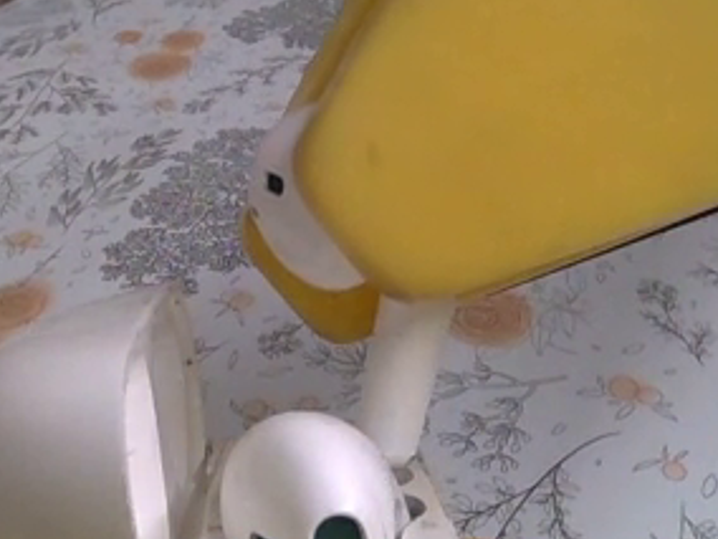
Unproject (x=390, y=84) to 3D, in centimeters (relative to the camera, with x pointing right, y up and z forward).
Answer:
(0.2, 1.2, 6.6)

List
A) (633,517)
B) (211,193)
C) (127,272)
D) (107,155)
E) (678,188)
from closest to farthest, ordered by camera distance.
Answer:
1. (678,188)
2. (633,517)
3. (127,272)
4. (211,193)
5. (107,155)

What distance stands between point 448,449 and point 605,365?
7.8 cm

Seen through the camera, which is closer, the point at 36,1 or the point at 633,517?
the point at 633,517

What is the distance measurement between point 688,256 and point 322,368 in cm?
18.0

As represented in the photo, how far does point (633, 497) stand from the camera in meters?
0.341

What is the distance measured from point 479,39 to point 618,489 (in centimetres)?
30.5

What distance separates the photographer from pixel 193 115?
0.566m

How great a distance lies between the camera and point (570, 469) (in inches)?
13.83

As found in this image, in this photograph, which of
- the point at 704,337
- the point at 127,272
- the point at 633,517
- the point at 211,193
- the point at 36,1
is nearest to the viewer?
the point at 633,517

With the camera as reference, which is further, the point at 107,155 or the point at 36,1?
the point at 36,1

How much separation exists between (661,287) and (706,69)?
390 millimetres

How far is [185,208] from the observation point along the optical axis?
48.6cm

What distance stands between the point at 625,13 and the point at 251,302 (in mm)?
373

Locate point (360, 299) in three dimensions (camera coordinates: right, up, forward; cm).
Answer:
(0.0, -0.3, 8.4)

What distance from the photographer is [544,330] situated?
0.411 meters

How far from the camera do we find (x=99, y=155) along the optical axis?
0.528 metres

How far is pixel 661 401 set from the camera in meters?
0.378

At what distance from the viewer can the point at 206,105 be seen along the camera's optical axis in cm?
57.5

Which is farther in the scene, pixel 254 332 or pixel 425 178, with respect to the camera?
pixel 254 332

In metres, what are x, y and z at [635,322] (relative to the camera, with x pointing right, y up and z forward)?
(0.115, -0.022, 0.416)

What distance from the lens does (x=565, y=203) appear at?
0.066 meters
